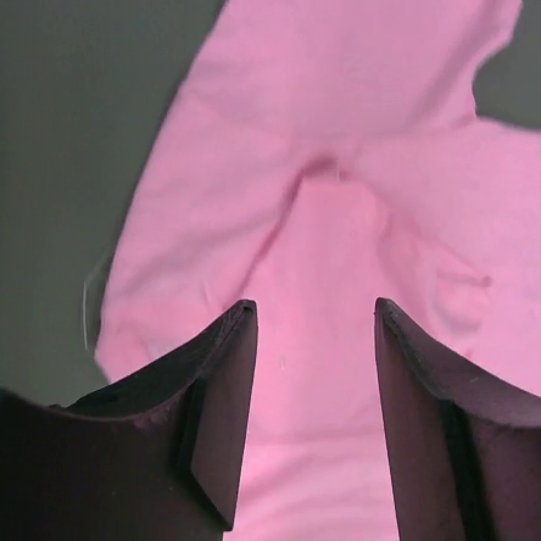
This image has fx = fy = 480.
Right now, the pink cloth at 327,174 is 166 mm from the gripper tips.
